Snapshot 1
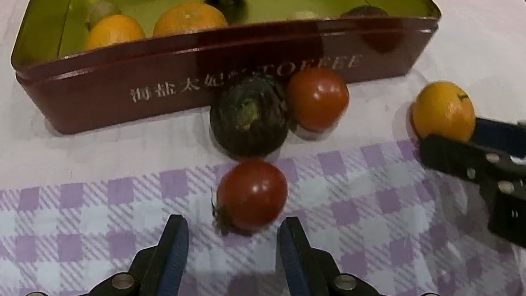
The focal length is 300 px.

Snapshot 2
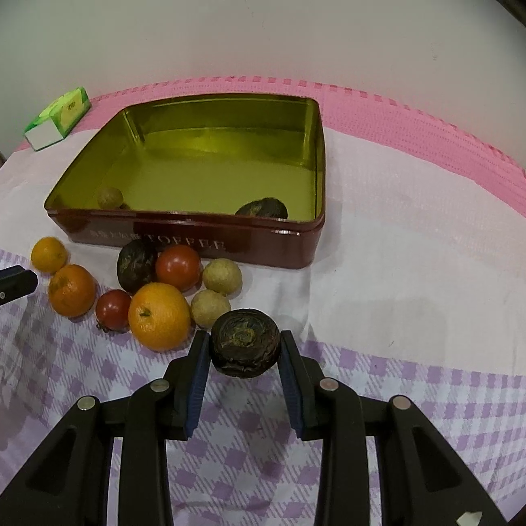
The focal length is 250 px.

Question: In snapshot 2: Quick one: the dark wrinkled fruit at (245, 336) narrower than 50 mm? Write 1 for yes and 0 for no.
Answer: 1

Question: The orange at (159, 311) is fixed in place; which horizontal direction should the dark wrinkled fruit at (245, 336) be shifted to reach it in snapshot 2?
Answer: left

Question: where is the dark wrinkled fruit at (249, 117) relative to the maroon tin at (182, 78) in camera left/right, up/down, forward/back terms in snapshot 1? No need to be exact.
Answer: right by 31 mm, down by 19 mm and back by 4 mm

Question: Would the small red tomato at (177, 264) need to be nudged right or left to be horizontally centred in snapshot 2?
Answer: right

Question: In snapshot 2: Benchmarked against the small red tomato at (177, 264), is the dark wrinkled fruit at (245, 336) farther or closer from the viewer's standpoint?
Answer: closer

